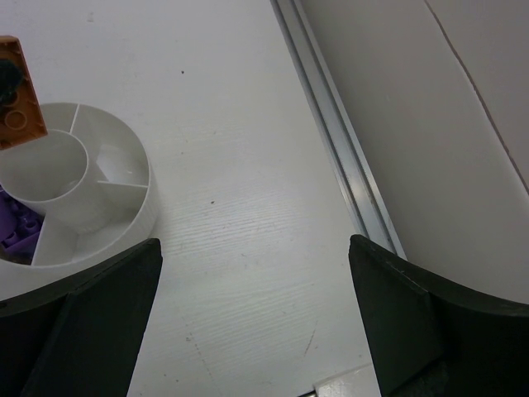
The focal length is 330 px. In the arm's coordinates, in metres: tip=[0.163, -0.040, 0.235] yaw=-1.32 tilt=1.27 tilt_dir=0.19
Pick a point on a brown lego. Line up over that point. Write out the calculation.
Brown lego: at (22, 126)
Going straight down, the gripper lands at: (226, 295)
Gap right in the picture ≈ -0.148 m
Gap up in the picture ≈ 0.091 m
Picture right, in the arm's axes = (cos(yaw), sin(yaw)) = (cos(-1.32), sin(-1.32)) = (0.248, -0.969)
Picture up, in the arm's axes = (-sin(yaw), cos(yaw)) = (0.969, 0.248)
Move = gap right · picture right + gap up · picture up = -0.148 · (0.248, -0.969) + 0.091 · (0.969, 0.248) = (0.051, 0.166) m
New position = tip + move = (0.163, -0.040) + (0.051, 0.166) = (0.214, 0.126) m
Distance to move = √(0.051² + 0.166²) = 0.174 m
Already lined up (within 0.02 m)? 0.174 ≥ 0.02, so no
